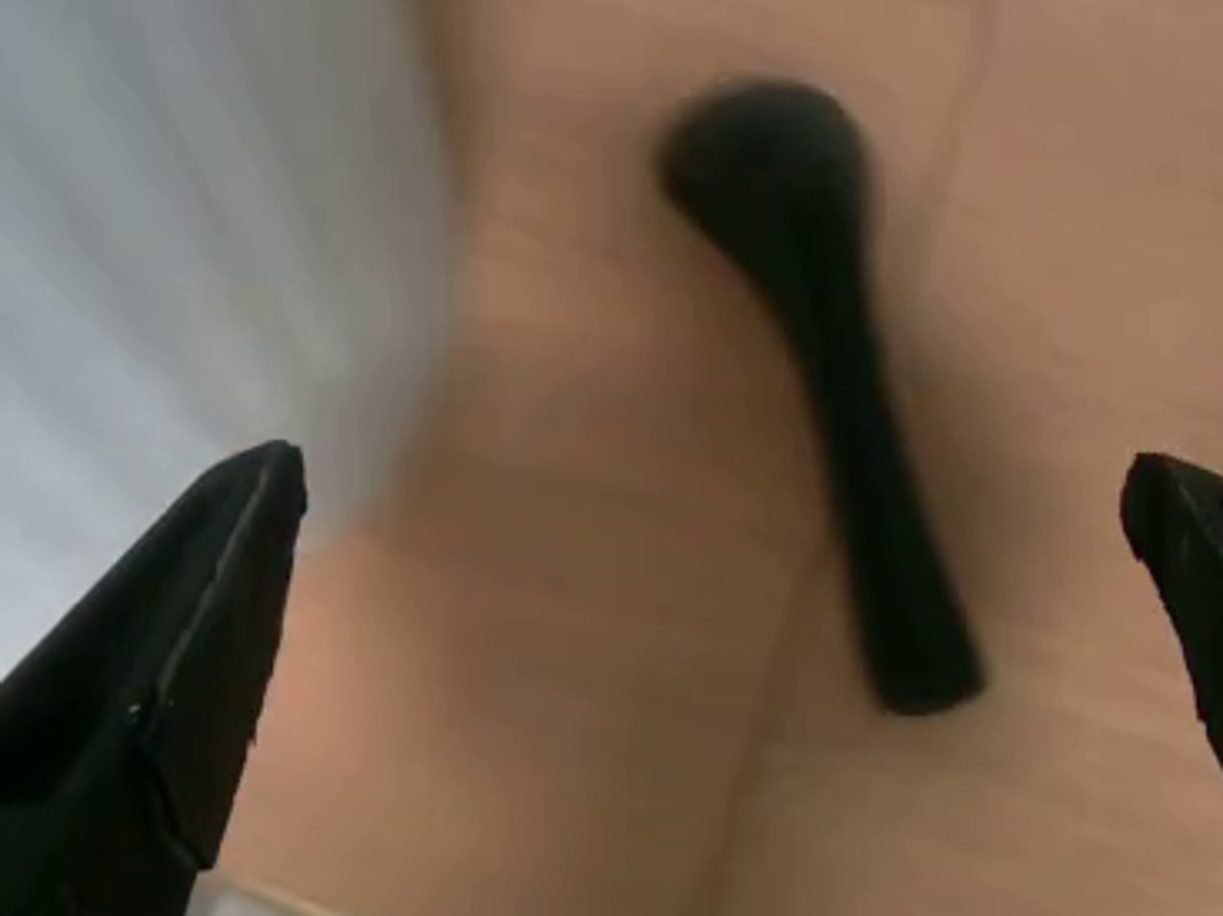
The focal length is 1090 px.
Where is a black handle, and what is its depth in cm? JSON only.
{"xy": [761, 154], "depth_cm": 24.7}
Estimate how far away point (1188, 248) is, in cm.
26.8
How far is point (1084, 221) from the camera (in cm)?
27.0
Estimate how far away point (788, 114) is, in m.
0.252
